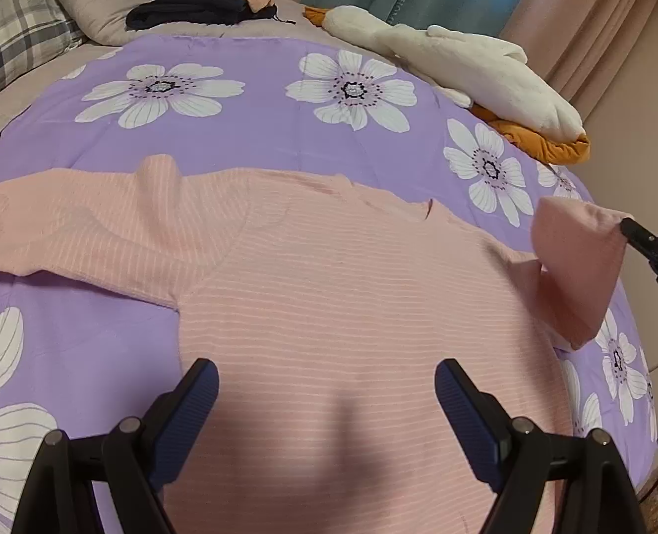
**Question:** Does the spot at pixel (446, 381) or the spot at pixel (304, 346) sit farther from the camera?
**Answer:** The spot at pixel (304, 346).

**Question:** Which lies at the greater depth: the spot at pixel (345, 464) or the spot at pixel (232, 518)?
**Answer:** The spot at pixel (345, 464).

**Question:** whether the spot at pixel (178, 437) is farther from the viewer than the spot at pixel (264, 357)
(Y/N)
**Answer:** N.

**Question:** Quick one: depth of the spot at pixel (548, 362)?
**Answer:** About 25.6cm.

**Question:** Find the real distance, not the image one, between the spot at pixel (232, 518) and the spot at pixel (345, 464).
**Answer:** About 7.3cm.

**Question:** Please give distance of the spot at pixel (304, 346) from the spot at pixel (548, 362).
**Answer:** About 26.7cm.

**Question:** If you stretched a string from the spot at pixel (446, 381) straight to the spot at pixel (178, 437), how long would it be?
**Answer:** About 9.4cm.

